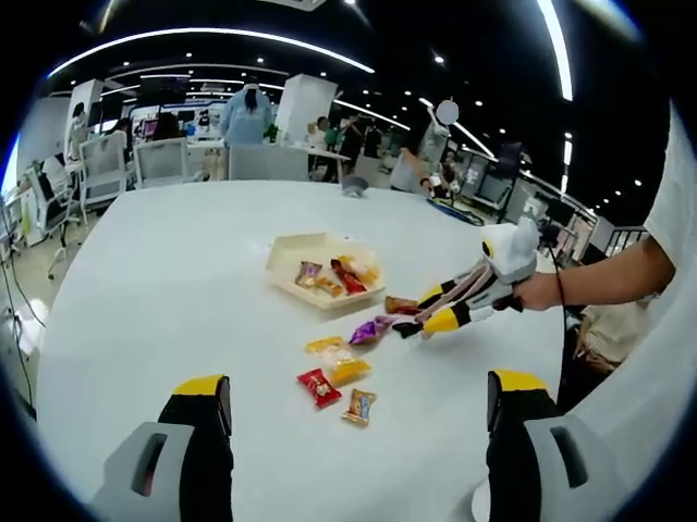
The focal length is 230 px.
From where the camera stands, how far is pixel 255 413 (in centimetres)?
17.8

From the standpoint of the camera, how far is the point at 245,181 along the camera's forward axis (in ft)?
2.756

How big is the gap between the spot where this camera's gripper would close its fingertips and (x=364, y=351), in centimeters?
17.4

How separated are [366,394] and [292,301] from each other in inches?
6.87

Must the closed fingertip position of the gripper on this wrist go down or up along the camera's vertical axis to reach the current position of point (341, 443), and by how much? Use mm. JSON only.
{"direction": "down", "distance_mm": 119}

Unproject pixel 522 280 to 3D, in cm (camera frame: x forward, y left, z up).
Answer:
(25.6, -23.0, -1.6)

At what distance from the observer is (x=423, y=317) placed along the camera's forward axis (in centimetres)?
33.5

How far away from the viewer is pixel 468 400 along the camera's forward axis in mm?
244

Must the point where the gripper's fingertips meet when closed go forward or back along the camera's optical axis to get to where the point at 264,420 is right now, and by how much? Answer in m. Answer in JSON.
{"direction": "forward", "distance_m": 0.051}

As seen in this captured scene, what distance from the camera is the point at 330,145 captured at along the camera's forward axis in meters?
3.588

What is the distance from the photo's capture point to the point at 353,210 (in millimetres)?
798

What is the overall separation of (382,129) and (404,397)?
20.607 ft

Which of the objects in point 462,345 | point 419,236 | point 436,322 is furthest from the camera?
point 419,236

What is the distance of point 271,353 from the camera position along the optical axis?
0.247 metres

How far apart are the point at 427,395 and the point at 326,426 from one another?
132 mm

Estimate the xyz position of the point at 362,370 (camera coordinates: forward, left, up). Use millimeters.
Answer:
(247, -9, -117)

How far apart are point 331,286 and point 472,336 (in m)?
0.265

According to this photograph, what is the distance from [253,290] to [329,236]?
0.214 meters

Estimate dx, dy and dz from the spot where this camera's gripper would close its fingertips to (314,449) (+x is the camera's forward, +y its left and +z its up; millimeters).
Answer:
(40, 35, -119)

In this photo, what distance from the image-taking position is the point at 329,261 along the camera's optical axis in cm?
44.7

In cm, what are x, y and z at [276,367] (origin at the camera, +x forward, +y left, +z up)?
(23.4, 8.9, -11.2)

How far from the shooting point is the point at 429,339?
336 millimetres

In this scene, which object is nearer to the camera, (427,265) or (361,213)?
(427,265)

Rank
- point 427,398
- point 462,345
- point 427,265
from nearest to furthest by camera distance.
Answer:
point 427,398 → point 462,345 → point 427,265

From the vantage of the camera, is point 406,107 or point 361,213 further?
point 406,107

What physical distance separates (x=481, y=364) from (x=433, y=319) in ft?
0.431

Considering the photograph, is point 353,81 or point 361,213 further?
point 353,81
